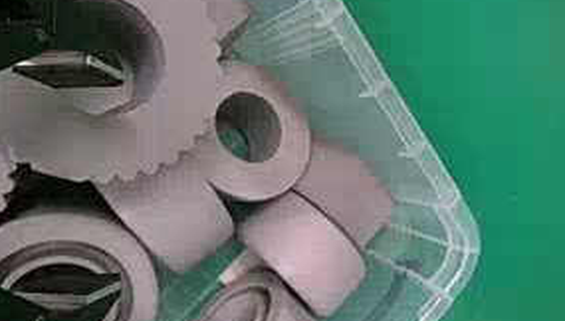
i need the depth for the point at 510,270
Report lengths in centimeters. 51.2 centimeters.
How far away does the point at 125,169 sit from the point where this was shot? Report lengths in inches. 7.4 inches.
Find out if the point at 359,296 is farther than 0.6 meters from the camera No.
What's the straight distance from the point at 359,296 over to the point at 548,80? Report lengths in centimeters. 38.0 centimeters.
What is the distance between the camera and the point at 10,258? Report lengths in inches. 8.5 inches.
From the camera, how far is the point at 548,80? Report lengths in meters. 0.511 meters.
